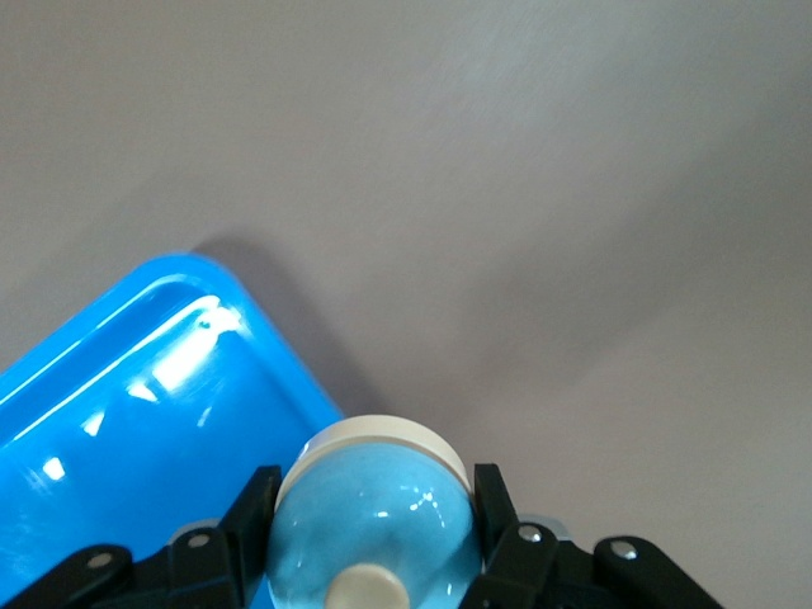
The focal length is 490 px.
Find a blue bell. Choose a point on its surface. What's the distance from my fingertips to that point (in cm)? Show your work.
Where the fingertips would meet: at (376, 485), depth: about 16.4 cm
Blue bell: at (376, 527), depth: about 11.5 cm
Forward = object depth - fingertip depth = 11.5 - 16.4 = -4.9 cm
Right of the fingertips: about 0.3 cm
Down from the fingertips: about -0.8 cm
Total distance = sqrt(forward^2 + right^2 + down^2) = sqrt((-4.9)^2 + 0.3^2 + (-0.8)^2) = 5.0 cm
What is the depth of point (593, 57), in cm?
26.0
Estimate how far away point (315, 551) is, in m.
0.115
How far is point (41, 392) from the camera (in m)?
0.265
